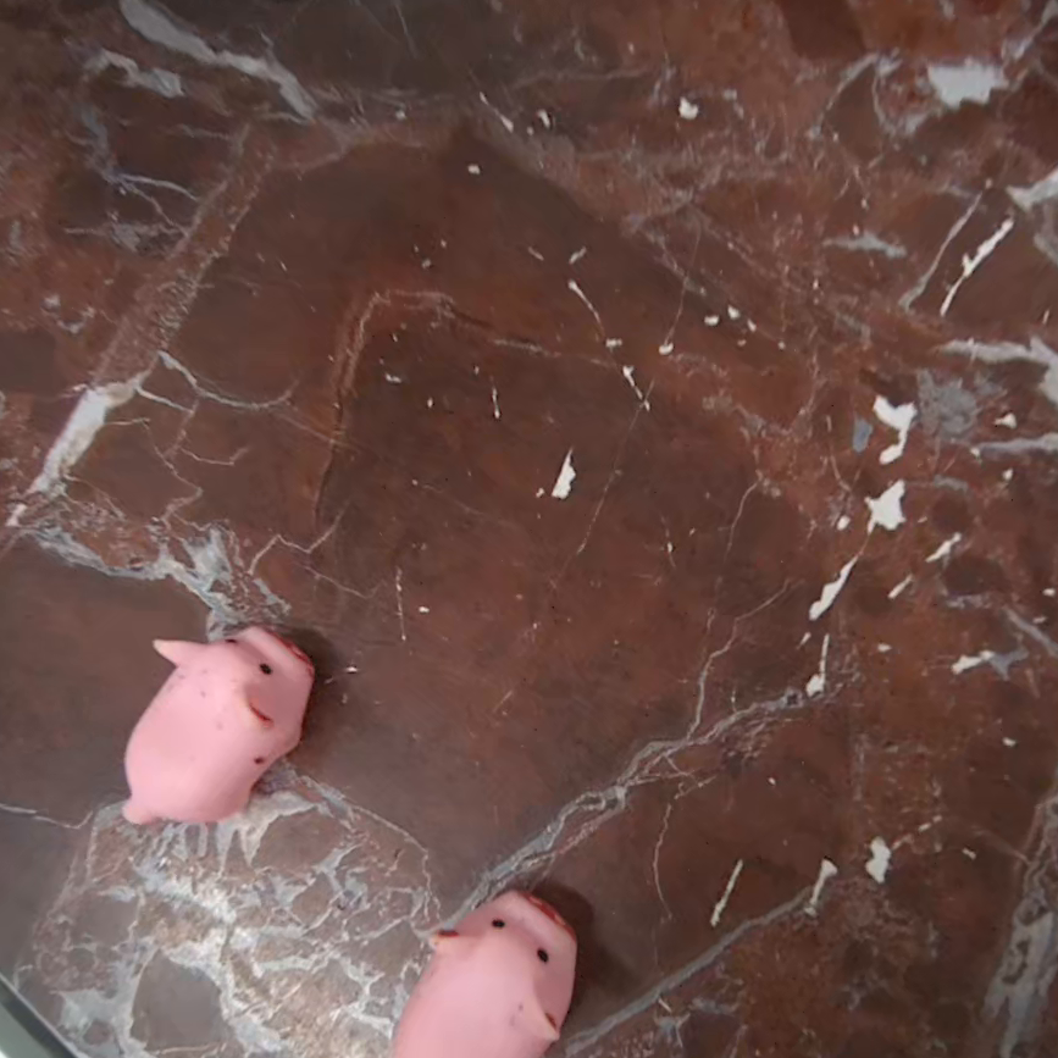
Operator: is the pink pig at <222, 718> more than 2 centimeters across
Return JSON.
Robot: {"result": true}
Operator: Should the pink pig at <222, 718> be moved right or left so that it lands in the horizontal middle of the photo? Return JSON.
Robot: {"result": "right"}
